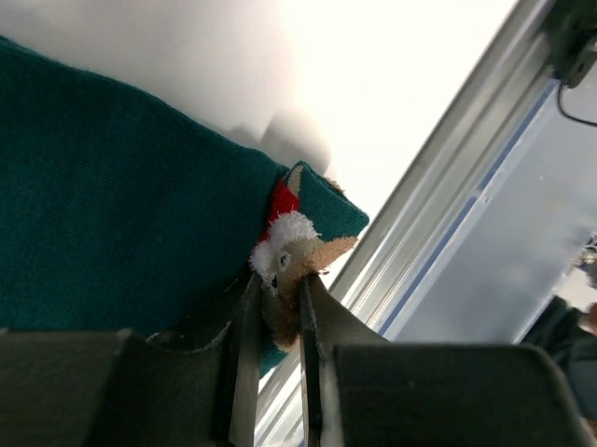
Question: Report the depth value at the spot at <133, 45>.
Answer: roughly 0.093 m

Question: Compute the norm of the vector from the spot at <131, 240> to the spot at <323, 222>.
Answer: roughly 0.060 m

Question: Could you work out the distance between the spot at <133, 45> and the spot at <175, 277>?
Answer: roughly 0.069 m

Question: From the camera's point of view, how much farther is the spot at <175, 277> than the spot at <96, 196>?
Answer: roughly 0.021 m

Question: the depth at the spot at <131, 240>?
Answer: roughly 0.110 m

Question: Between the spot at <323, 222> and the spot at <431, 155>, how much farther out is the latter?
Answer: roughly 0.074 m

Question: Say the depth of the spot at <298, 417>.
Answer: roughly 0.258 m

